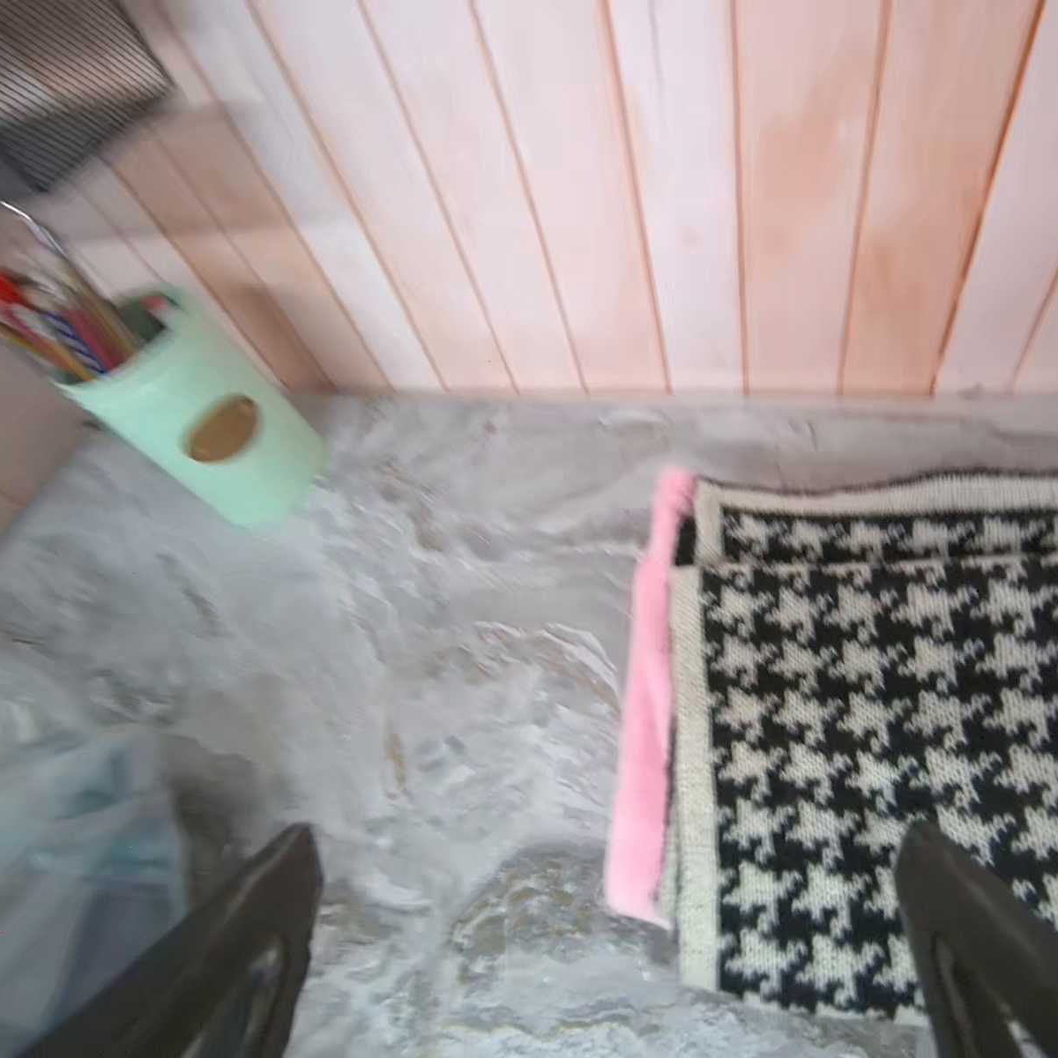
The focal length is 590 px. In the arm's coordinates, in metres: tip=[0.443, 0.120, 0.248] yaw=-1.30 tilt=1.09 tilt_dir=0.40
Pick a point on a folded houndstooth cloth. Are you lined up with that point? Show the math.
Folded houndstooth cloth: at (993, 733)
Where the gripper would land if lowered straight down: (716, 922)
Error right in the picture ≈ 0.112 m
Error up in the picture ≈ 0.057 m
Picture right, in the arm's axes = (cos(yaw), sin(yaw)) = (cos(-1.30), sin(-1.30)) = (0.267, -0.964)
Picture up, in the arm's axes = (-sin(yaw), cos(yaw)) = (0.964, 0.267)
Move = error right × picture right + error up × picture up = 0.112 × (0.267, -0.964) + 0.057 × (0.964, 0.267) = (0.085, -0.093) m
Goal = tip + move = (0.443, 0.120) + (0.085, -0.093) = (0.528, 0.027) m
Length of the move = √(0.085² + (-0.093)²) = 0.126 m
Lined up (within 0.02 m)? 0.126 ≥ 0.02, so no
